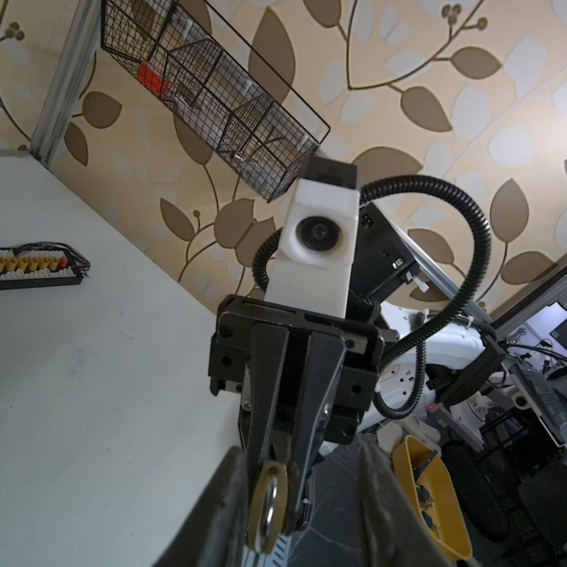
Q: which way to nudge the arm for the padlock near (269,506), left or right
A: Left.
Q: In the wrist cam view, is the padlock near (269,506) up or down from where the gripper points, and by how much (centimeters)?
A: 2.1 cm down.
